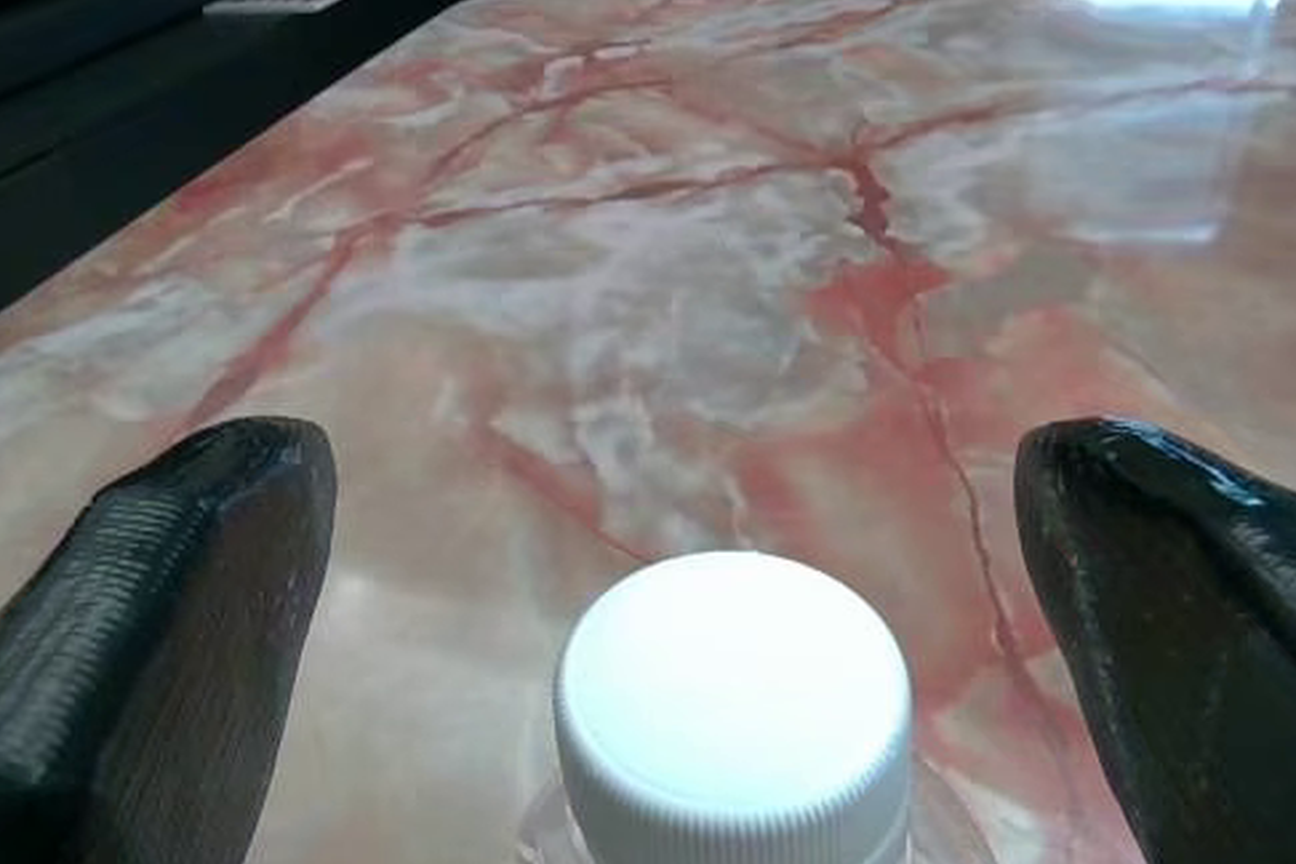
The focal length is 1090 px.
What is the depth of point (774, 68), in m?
0.60
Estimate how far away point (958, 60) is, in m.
0.58
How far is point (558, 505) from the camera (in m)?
0.31
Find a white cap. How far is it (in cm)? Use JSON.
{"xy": [732, 686], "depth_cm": 8.7}
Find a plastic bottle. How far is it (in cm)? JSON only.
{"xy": [742, 846], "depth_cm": 7.8}
